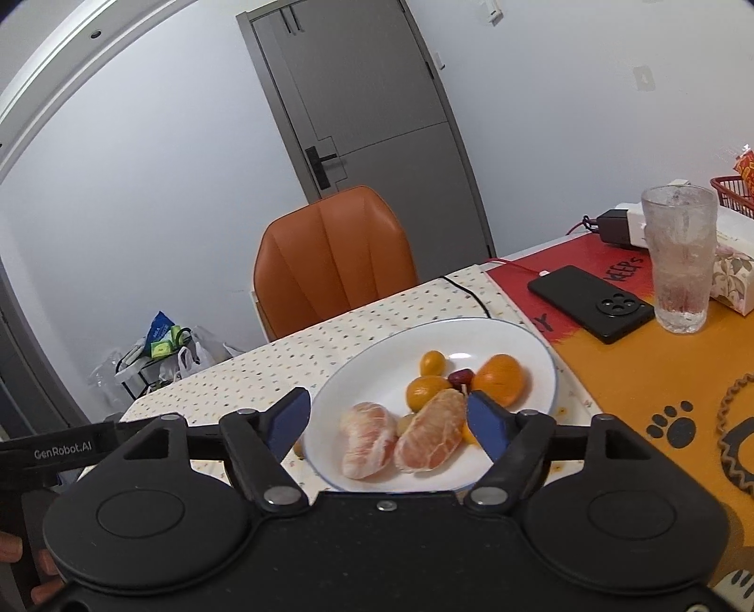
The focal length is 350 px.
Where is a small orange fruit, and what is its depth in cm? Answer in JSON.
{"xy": [422, 387], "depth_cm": 27.3}
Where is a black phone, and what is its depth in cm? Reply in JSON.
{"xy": [608, 311], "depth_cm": 30.8}
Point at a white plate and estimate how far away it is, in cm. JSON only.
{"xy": [381, 373], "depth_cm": 34.8}
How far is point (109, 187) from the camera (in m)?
1.578
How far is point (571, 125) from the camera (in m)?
0.794
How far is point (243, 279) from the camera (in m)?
1.918
